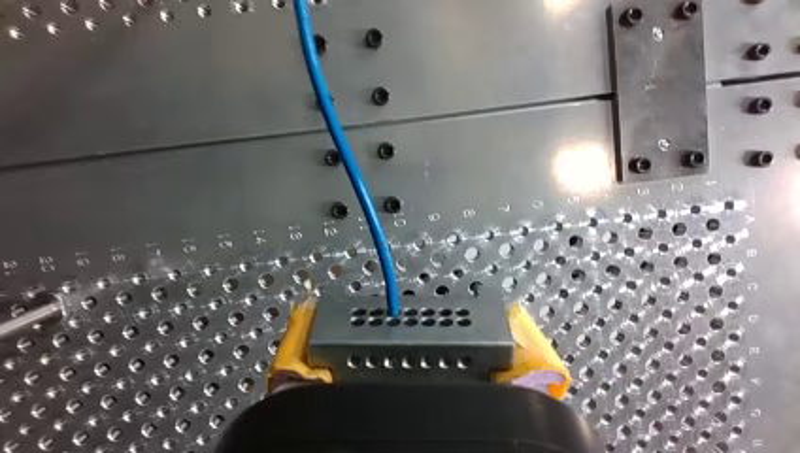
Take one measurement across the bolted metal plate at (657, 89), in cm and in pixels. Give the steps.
Actual span ≈ 5.0 cm
Edge pixels: (614, 92), (705, 86)
Span in the image = √((705 − 614)² + (92 − 86)²) = 91 px
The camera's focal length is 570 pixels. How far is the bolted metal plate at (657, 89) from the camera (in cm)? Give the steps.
Depth = focal length × actual span ÷ span in the image = 570 × 5.0 ÷ 91 = 31.3 cm
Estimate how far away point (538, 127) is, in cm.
32.0
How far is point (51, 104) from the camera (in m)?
0.309
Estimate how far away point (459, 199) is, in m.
0.324
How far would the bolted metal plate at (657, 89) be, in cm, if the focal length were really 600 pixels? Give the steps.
Depth = focal length × actual span ÷ span in the image = 600 × 5.0 ÷ 91 = 33.0 cm
